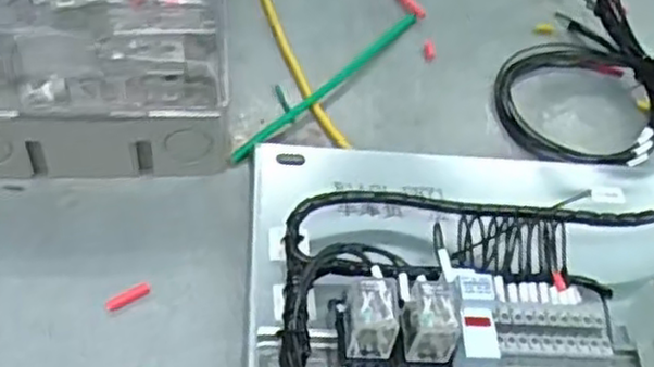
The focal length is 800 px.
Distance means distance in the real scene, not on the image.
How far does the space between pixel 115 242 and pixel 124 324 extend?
2.25 inches

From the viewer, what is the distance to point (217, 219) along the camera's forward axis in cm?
51.4

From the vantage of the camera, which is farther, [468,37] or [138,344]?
[468,37]

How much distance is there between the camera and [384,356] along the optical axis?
0.413 metres

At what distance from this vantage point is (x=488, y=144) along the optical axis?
1.907 feet

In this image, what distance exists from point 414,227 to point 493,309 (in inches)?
3.95

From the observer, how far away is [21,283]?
0.474 m

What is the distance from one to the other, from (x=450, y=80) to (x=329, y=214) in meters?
0.180

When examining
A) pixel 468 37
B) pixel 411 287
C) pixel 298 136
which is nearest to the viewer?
pixel 411 287

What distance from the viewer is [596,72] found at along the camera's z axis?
65.3 cm

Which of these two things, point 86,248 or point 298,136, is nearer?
point 86,248

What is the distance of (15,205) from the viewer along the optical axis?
0.510 metres

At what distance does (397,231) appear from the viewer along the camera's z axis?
0.510 metres

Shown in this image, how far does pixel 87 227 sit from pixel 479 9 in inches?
14.84

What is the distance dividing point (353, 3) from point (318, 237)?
0.270m

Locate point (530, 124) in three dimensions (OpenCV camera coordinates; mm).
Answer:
(149, -43, 595)

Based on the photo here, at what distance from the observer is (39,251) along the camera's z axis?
1.601ft

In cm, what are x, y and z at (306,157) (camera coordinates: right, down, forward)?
(-1.4, -1.7, 54.2)

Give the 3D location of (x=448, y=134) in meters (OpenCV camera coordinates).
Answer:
(0.088, -0.036, 0.587)

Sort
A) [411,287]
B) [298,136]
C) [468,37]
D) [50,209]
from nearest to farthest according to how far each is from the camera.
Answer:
1. [411,287]
2. [50,209]
3. [298,136]
4. [468,37]

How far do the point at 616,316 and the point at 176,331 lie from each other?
262mm

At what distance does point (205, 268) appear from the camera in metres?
0.491

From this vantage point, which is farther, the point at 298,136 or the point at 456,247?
the point at 298,136
